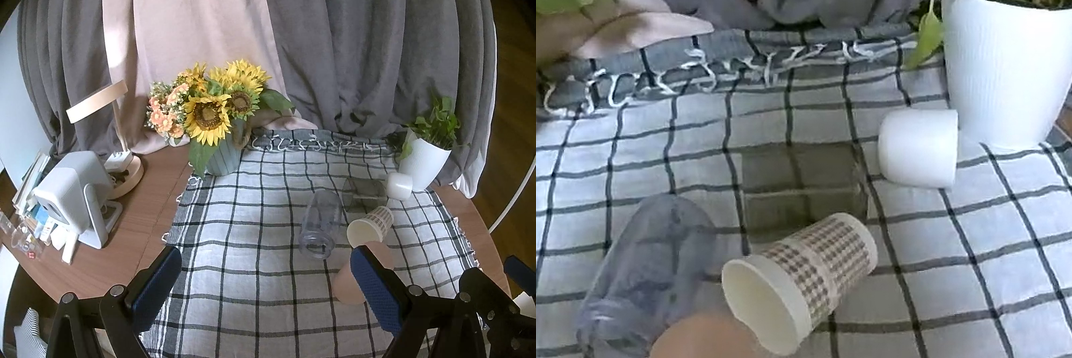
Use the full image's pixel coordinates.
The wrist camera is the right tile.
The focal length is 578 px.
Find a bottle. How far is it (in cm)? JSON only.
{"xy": [649, 283], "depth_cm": 39.8}
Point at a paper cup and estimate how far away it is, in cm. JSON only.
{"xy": [804, 283], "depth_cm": 36.2}
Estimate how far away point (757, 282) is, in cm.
36.4
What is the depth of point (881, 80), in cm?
61.3
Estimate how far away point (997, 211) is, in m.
0.454
